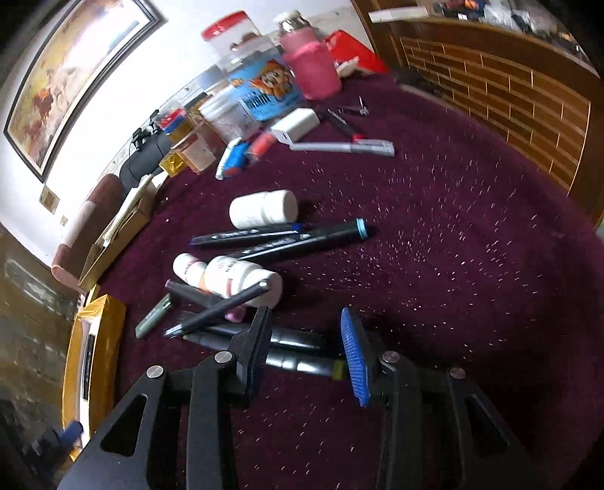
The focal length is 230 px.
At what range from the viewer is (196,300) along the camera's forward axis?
0.618 feet

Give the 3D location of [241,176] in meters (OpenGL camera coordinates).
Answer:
(-0.090, 0.114, -0.313)

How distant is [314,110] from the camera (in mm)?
300

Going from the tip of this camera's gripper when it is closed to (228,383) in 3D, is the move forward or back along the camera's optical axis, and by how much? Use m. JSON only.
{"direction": "back", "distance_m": 0.062}

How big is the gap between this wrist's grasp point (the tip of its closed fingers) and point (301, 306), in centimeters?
3.4

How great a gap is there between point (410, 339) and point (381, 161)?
0.166m

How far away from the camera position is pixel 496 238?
11.8 cm

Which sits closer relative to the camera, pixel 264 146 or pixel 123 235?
pixel 264 146

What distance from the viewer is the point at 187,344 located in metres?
0.191

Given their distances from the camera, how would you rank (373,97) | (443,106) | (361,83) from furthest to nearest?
(361,83)
(373,97)
(443,106)

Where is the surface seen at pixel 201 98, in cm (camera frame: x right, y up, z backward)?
(-63.6, 98.1, -110.6)

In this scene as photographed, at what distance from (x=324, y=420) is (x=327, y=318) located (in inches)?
2.66

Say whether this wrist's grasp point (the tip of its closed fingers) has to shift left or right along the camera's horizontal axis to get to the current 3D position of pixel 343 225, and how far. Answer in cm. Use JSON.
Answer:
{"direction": "right", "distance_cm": 2.8}

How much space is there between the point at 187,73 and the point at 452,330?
180.7 centimetres

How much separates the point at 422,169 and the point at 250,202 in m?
0.161

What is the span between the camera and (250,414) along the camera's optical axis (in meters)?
0.132

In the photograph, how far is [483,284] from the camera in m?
0.112

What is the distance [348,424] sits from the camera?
106mm

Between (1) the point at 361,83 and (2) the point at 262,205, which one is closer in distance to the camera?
(2) the point at 262,205

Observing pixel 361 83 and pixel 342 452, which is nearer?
pixel 342 452

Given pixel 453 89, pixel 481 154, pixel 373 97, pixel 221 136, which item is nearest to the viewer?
pixel 481 154

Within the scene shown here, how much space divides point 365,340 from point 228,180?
1.022ft

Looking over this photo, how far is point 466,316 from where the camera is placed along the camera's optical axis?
0.109 meters

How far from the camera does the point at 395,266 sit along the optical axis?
148 millimetres

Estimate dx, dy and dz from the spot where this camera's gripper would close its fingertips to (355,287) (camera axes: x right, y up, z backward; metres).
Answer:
(0.034, 0.015, -0.024)

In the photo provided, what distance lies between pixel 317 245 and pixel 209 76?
47.8cm

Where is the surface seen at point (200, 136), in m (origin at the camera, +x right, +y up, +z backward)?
(-0.185, 0.214, -0.348)
